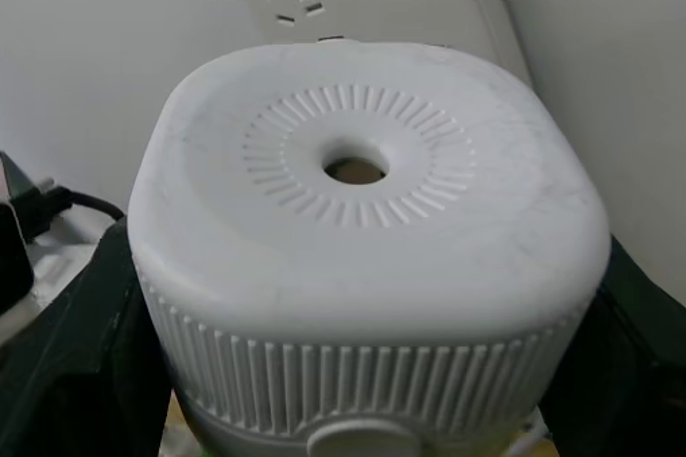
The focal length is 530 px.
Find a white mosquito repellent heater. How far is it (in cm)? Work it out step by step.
Position in the image: (369, 227)
Edges: (135, 258), (607, 258)
Apparent span = 607 − 135 = 472 px
Actual span ≈ 5.3 cm
Distance = focal length × actual span / apparent span = 530 × 5.3 / 472 = 6.0 cm
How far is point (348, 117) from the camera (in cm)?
7.7
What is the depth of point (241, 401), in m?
0.061
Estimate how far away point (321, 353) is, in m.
0.055
